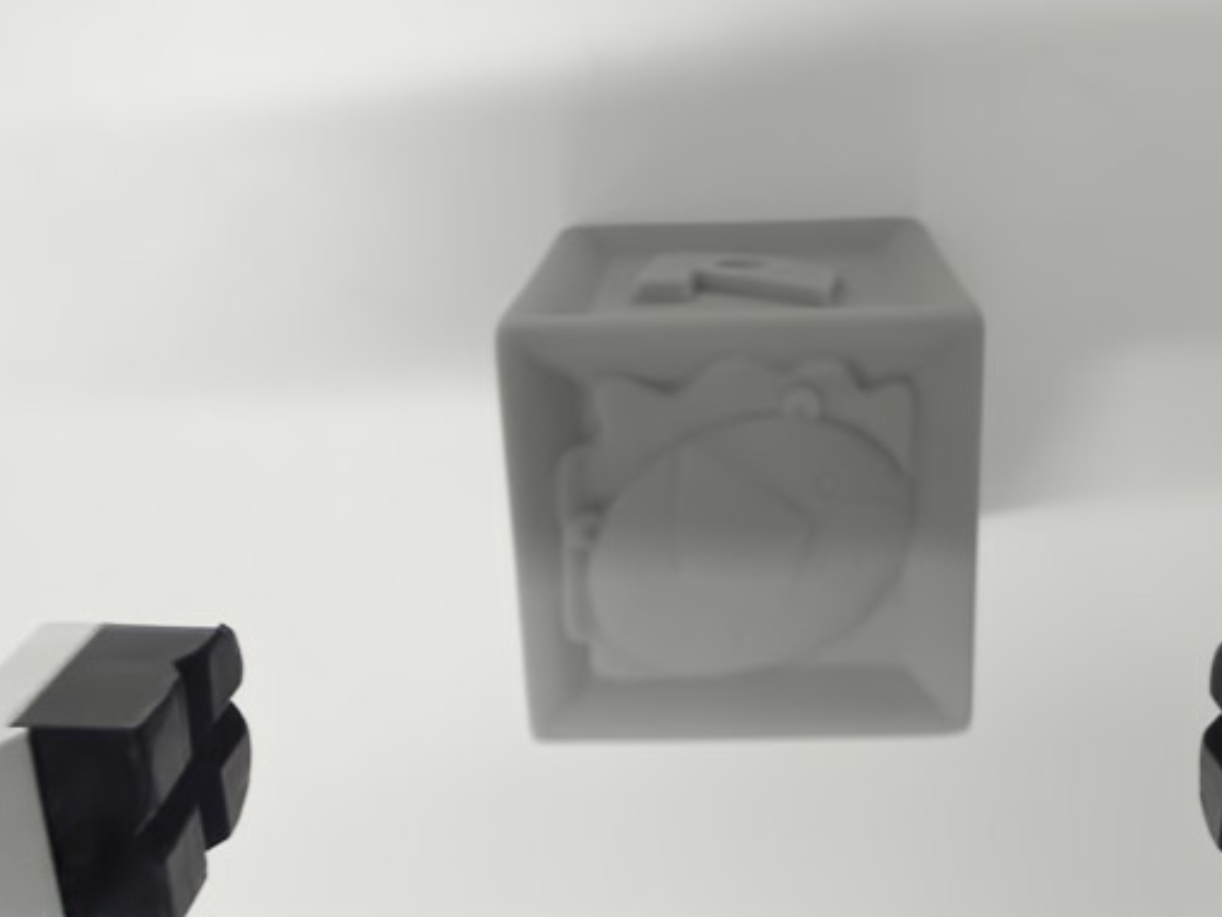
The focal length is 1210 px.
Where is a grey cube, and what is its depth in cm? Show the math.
Location: (745, 402)
Opposite edges: (510, 483), (975, 474)
Size in the image = √((975 − 510)² + (483 − 474)²) = 465 px
Physical size ≈ 5.4 cm
Distance from the camera = focal length × physical size ÷ size in the image = 1210 × 5.4 ÷ 465 = 14.1 cm
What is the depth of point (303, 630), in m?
0.21
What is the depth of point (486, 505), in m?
0.20
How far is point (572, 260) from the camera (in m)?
0.17
